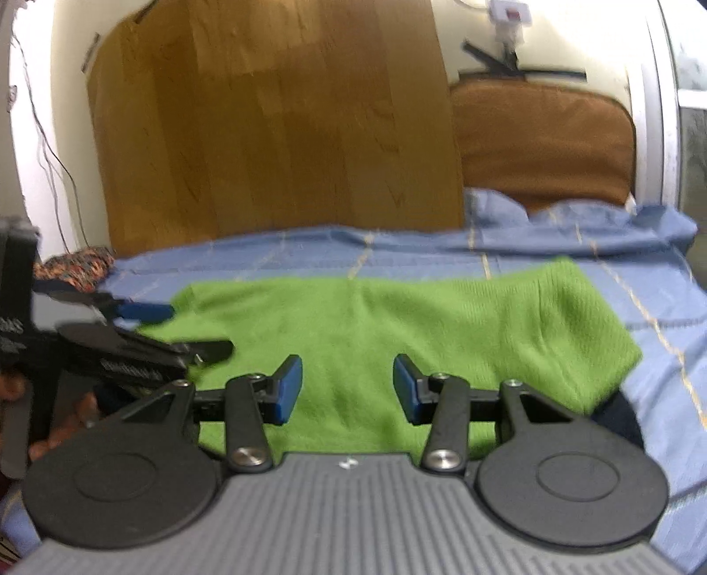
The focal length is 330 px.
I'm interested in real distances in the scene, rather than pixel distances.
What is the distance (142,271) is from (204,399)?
1.870 ft

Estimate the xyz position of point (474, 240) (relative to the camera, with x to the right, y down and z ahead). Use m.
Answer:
(0.154, -0.056, 0.374)

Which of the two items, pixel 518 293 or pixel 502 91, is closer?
pixel 518 293

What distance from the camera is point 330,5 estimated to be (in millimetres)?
358

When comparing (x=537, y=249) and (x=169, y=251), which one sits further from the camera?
(x=169, y=251)

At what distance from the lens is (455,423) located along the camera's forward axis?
6.7 centimetres

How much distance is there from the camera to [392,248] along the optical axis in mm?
418

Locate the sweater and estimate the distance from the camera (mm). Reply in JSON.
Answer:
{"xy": [398, 319], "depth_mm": 193}

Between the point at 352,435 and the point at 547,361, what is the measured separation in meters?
0.10

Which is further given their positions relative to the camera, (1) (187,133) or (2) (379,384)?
(1) (187,133)

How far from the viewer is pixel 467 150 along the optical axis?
0.40 metres

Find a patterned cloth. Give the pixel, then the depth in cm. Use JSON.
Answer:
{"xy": [75, 266], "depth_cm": 42.2}

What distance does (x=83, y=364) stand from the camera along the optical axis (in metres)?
0.12

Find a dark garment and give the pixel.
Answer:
(619, 420)

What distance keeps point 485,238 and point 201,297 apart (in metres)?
0.32

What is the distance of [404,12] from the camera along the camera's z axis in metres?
0.34

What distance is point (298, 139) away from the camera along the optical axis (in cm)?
46.4

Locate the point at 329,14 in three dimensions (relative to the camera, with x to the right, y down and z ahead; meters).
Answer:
(-0.027, -0.408, 0.366)

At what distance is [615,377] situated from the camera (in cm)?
11.1

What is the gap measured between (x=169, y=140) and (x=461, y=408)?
67.0 centimetres
